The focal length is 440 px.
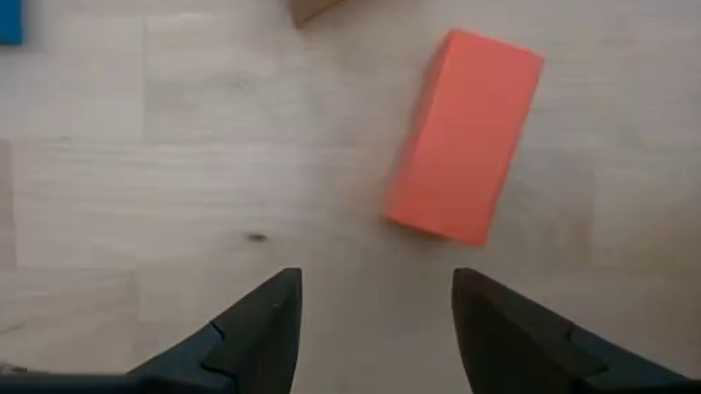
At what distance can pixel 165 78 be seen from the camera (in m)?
0.163

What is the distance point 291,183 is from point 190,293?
5.7 centimetres

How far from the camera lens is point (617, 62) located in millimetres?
167

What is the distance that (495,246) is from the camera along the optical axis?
0.168m

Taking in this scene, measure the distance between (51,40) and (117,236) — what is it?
7.7 centimetres

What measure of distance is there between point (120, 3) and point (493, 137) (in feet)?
0.462

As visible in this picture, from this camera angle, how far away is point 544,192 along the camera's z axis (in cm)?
16.8

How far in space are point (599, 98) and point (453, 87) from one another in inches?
2.67

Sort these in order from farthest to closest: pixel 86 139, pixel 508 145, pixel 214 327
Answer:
pixel 86 139, pixel 508 145, pixel 214 327

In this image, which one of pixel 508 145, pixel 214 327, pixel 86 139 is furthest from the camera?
pixel 86 139

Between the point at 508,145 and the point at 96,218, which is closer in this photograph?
the point at 508,145

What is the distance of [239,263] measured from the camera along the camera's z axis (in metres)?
0.166

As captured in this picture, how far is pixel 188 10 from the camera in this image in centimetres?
16.2

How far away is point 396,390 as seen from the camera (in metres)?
0.169

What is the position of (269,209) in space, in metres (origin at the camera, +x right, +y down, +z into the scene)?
(-0.031, 0.005, 0.165)

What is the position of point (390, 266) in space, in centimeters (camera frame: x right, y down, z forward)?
(1.5, 2.6, 16.8)

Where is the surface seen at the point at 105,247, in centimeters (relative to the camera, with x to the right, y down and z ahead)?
(-9.4, 1.9, 16.4)

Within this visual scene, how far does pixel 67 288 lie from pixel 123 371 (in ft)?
0.127

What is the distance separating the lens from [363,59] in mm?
164

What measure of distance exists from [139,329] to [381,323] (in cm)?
9.3

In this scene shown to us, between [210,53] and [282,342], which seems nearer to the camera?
[282,342]

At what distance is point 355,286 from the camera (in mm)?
168

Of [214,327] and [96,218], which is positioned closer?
[214,327]
